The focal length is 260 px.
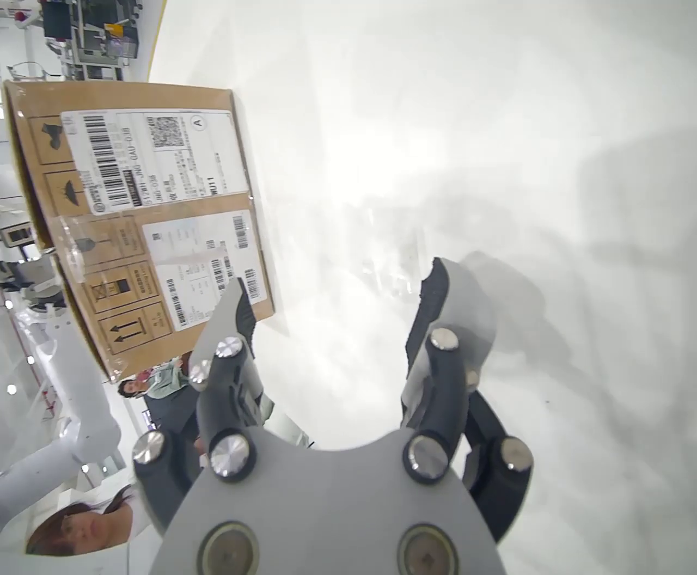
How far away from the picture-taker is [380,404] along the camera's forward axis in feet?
0.670

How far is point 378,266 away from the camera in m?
0.161

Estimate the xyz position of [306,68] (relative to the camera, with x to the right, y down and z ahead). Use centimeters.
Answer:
(-1.9, -13.0, 15.7)

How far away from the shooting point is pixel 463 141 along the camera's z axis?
10.2 cm

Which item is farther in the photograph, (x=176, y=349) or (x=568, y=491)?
(x=176, y=349)

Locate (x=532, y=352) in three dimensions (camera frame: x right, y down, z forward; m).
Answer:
(0.083, 0.032, 0.105)

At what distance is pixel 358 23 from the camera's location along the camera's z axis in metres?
0.121

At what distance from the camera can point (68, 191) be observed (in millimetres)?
177

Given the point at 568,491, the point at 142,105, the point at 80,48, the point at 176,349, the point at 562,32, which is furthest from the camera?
the point at 80,48

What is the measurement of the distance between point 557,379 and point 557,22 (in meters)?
0.126

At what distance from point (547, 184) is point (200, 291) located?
26.5 cm

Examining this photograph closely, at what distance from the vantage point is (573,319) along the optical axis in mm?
89

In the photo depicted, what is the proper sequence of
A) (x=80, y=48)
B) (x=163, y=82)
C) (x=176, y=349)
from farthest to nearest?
(x=80, y=48)
(x=163, y=82)
(x=176, y=349)

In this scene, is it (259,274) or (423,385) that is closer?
(423,385)

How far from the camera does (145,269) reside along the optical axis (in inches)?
8.52

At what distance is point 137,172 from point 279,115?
4.81 inches

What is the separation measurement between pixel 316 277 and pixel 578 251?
0.565ft

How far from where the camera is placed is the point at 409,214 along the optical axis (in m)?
0.133

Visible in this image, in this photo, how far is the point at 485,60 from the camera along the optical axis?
3.43 inches

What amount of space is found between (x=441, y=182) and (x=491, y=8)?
0.062m

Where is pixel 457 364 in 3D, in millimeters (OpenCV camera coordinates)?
(34, 25, 72)

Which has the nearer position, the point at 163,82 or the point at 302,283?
the point at 302,283

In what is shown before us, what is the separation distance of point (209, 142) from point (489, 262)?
24.5 centimetres
